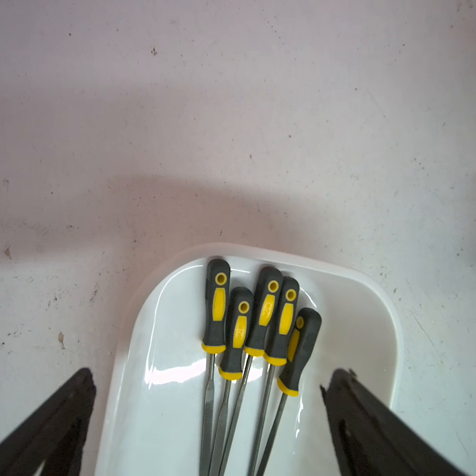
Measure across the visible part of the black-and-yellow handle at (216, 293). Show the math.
Physical span ≈ 6.3 cm
Endpoints: (213, 354), (219, 259)
Apparent span = √((219 - 213)² + (354 - 259)²) = 95 px
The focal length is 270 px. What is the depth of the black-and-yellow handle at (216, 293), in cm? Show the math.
Distance from the camera = focal length · physical span / apparent span = 270 · 6.3 / 95 = 17.9 cm
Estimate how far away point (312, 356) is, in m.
0.22
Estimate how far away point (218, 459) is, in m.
0.20
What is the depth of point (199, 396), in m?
0.20
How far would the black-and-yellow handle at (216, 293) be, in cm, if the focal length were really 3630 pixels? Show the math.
Distance from the camera = focal length · physical span / apparent span = 3630 · 6.3 / 95 = 240.7 cm
